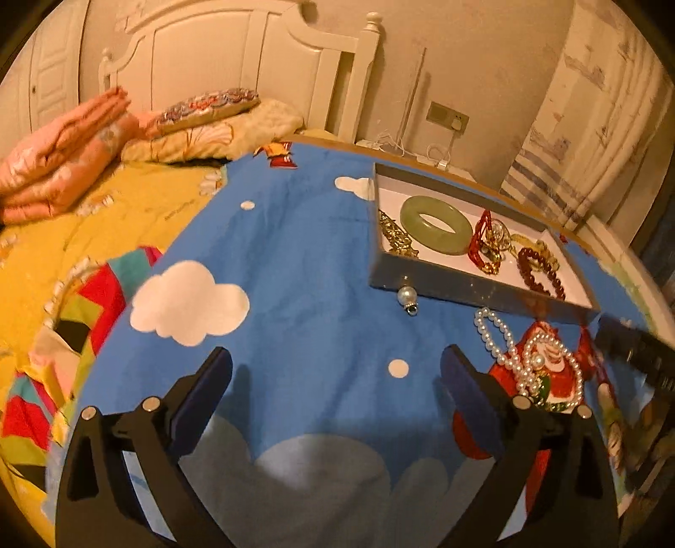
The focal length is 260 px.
**Could you estimate how far the spot at (139, 197) is from the camera?**
about 48.3 centimeters

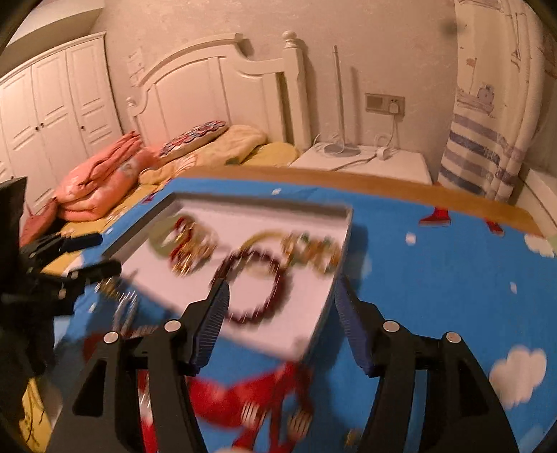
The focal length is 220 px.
**Could you estimate how far the spot at (205, 268) is from the camera?**
about 23.6 centimeters

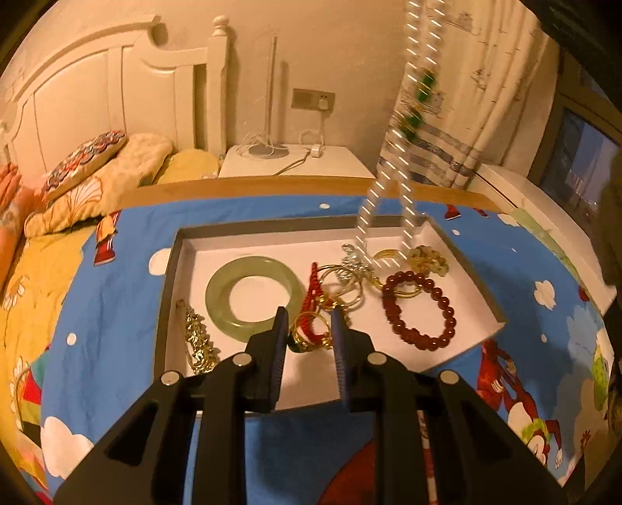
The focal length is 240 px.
**Could you estimate how far the spot at (340, 107) is from the camera?**
about 86.8 centimeters

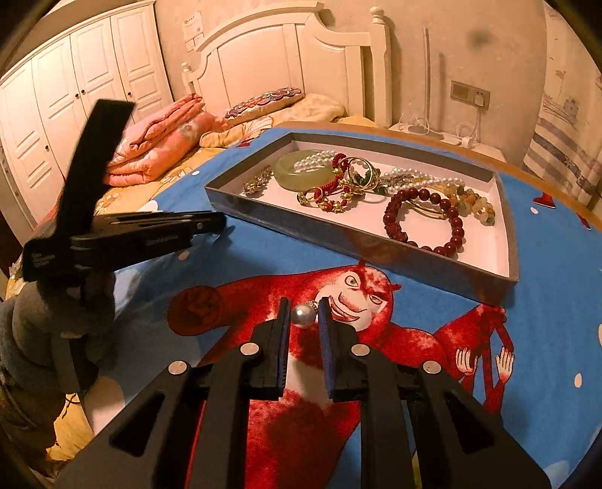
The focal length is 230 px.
**Could you estimate how far the spot at (312, 273) is from the camera?**
about 17.1 centimeters

